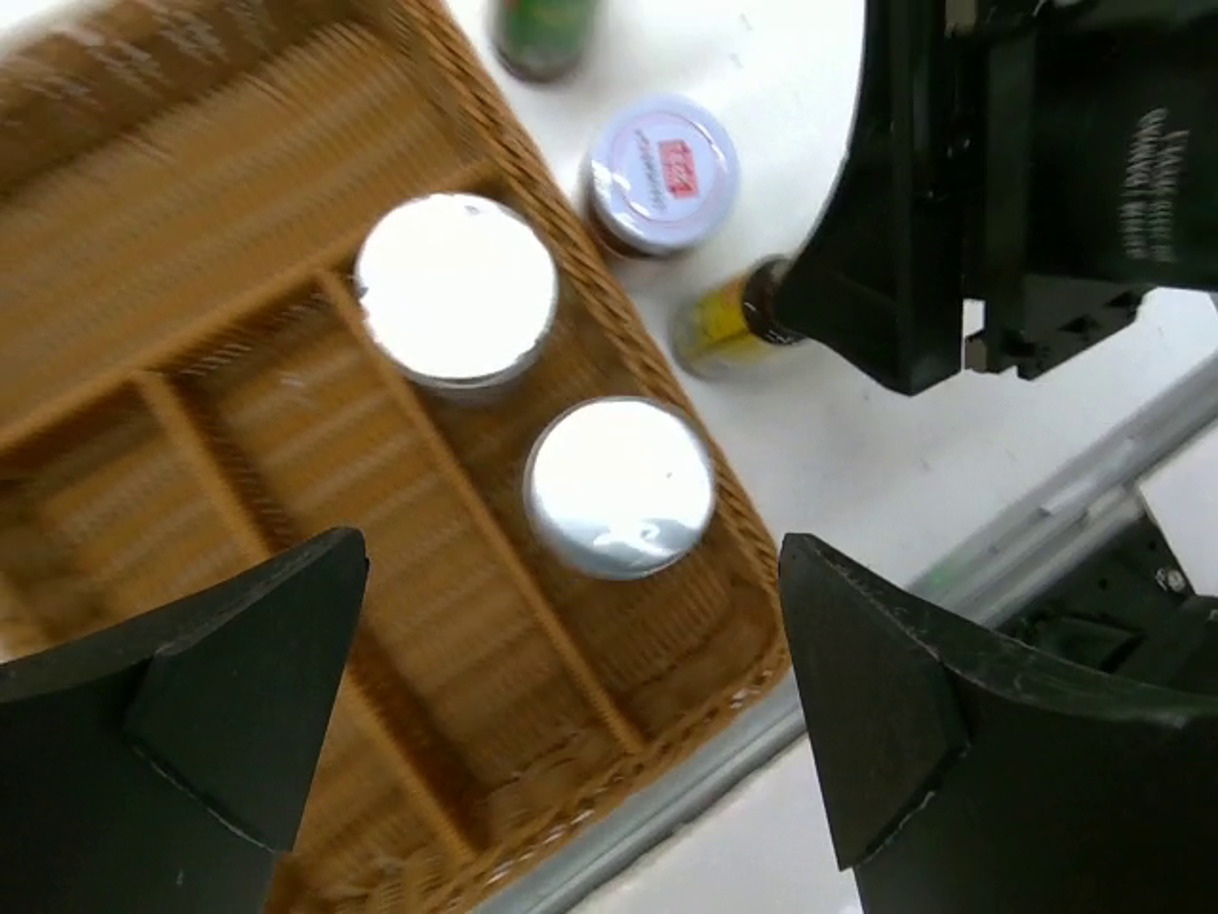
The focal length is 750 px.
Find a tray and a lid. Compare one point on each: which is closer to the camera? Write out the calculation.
Tray: at (204, 153), depth ≈ 35.4 cm
Lid: at (619, 475), depth ≈ 23.7 cm
Compare the depths: 23.7 < 35.4
Closer: lid
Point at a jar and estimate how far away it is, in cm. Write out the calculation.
Position in the image: (661, 160)
Edge pixels: (663, 96), (663, 256)
Span in the image = 256 - 96 = 160 px
Physical span ≈ 6.4 cm
Depth = focal length · physical span / span in the image = 750 · 6.4 / 160 = 30.0 cm
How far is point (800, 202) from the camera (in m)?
0.412
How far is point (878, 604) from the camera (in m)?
0.101
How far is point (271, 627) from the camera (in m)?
0.110
